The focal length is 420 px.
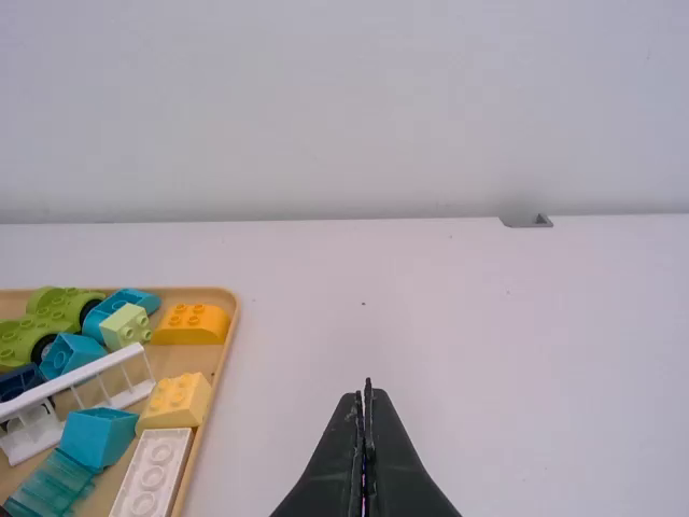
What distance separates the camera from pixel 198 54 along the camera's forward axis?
0.475 m

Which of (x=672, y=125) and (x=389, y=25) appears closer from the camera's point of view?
(x=389, y=25)

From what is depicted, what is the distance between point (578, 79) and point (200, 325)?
0.514 m

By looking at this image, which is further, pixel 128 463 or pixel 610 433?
pixel 610 433

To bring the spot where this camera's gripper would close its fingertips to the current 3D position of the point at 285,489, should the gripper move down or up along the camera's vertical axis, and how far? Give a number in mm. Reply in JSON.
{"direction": "down", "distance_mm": 110}

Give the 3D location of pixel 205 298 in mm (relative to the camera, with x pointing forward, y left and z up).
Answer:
(417, 148, -36)

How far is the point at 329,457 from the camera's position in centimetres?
6.5

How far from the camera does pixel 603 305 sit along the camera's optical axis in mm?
418

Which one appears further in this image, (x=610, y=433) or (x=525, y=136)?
(x=525, y=136)

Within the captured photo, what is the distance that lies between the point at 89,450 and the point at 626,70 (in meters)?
0.656

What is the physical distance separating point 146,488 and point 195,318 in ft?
0.480

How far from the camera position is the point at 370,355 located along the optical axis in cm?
36.0

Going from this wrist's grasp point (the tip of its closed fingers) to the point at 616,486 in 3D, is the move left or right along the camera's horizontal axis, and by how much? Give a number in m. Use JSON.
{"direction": "right", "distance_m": 0.169}

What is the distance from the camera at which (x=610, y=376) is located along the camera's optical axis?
1.122 ft

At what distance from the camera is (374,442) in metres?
0.070

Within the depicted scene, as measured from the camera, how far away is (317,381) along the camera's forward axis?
33.7cm

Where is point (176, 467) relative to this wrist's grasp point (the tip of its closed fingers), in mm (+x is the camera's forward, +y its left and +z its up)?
(166, 112, -94)

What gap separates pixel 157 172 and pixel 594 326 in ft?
1.764

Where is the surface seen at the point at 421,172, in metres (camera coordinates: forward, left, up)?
(0.564, -0.091, 0.120)

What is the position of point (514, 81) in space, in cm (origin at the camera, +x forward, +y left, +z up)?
(50.7, -19.4, 22.0)

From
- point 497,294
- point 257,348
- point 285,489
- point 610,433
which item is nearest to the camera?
point 285,489

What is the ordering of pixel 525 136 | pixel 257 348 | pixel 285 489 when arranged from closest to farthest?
pixel 285 489 < pixel 257 348 < pixel 525 136

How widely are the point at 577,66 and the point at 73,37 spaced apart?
581 millimetres

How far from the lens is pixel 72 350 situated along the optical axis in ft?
1.074

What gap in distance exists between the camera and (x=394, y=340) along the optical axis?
1.232 ft

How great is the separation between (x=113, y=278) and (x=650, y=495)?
1.643 ft

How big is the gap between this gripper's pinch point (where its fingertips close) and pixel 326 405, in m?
0.236
